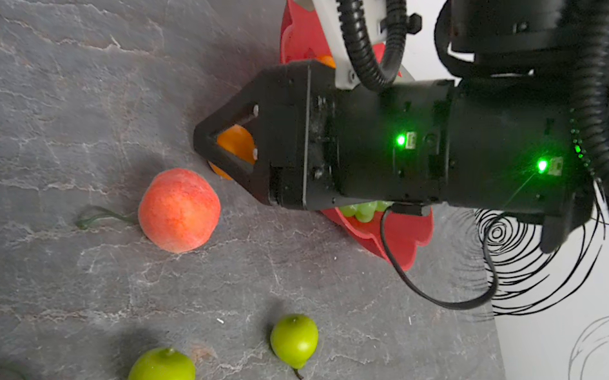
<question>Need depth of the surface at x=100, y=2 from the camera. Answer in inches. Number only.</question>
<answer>10.5</answer>
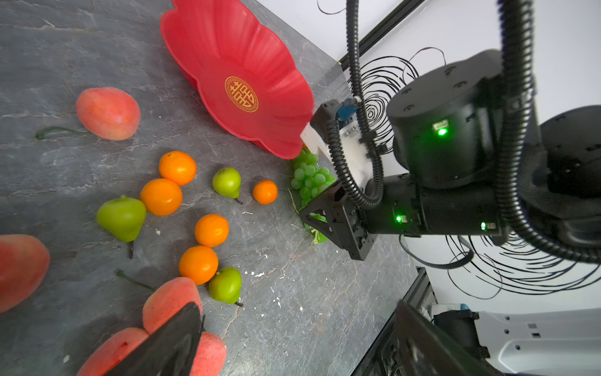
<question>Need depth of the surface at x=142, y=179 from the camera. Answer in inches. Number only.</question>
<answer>8.1</answer>
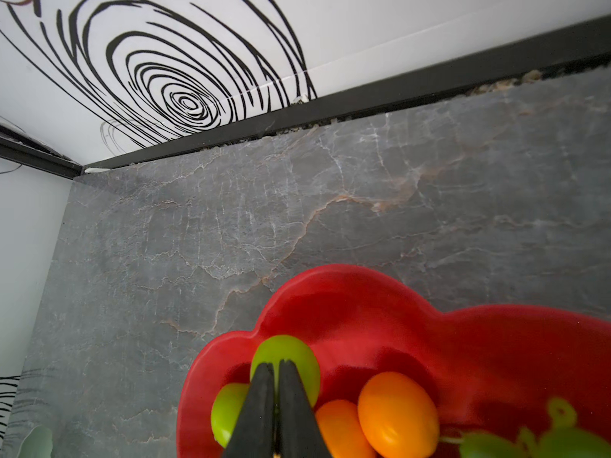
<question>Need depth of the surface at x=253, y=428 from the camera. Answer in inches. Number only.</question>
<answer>2.5</answer>
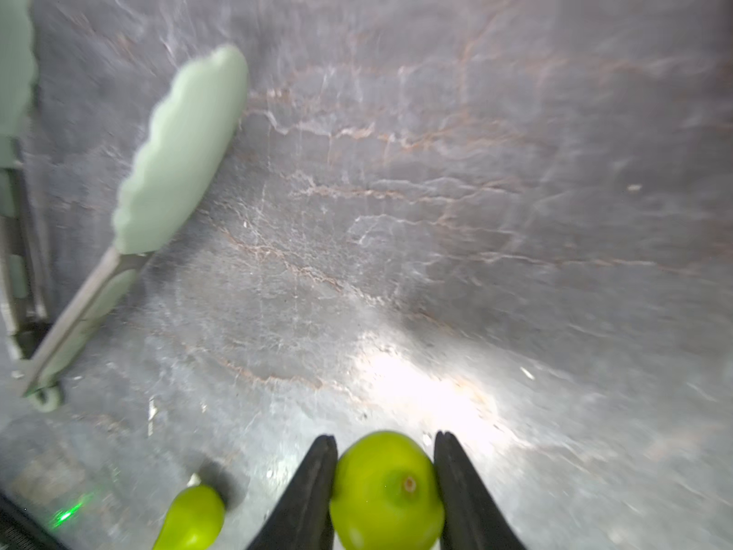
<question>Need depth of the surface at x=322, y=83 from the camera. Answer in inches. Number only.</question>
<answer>4.9</answer>
